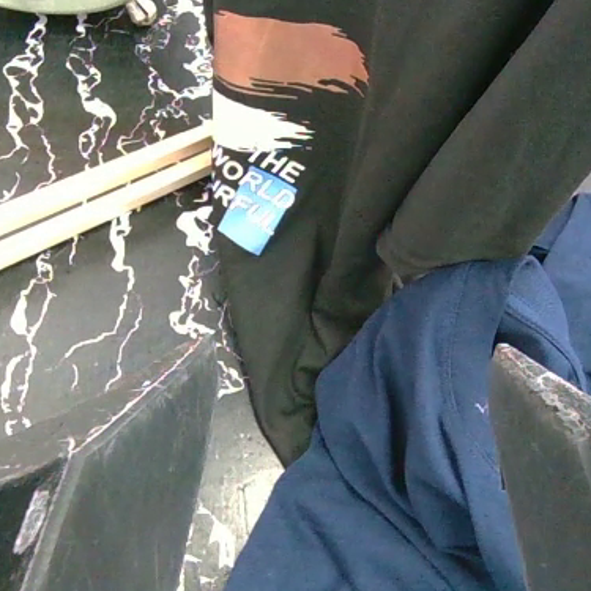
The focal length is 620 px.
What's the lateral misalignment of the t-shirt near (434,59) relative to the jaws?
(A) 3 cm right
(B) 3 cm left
A
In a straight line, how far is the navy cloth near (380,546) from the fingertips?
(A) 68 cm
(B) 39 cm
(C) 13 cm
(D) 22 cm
D
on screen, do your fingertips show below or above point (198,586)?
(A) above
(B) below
A
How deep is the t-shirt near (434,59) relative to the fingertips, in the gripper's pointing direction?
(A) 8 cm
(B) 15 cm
B
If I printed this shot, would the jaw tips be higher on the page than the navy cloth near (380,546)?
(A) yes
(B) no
A
